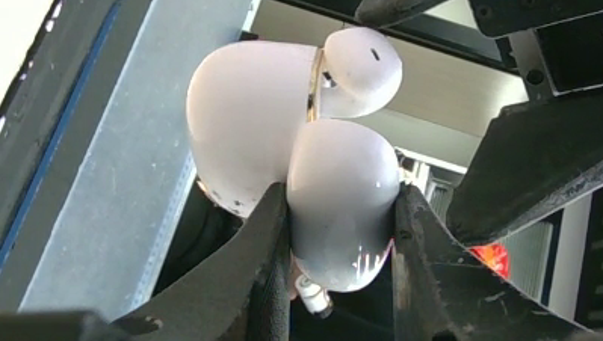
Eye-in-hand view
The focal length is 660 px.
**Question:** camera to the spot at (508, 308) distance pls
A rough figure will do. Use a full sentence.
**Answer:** Measured from the camera, the spot at (508, 308) is 3 inches away.

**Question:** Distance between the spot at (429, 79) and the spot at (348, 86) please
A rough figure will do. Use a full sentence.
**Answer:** The spot at (348, 86) lies at a distance from the spot at (429, 79) of about 203 inches.

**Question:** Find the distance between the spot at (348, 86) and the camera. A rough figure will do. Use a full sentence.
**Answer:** Along the camera's viewing axis, the spot at (348, 86) is 5 inches out.

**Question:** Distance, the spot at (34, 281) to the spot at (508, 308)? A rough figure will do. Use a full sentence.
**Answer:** Between the spot at (34, 281) and the spot at (508, 308), the distance is 16 inches.

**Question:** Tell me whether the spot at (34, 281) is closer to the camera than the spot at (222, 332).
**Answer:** No

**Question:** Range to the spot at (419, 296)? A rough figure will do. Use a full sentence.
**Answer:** The camera is separated from the spot at (419, 296) by 4 inches.

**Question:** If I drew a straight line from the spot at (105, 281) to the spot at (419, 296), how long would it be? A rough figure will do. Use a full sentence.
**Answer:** Going straight from the spot at (105, 281) to the spot at (419, 296) covers 22 inches.

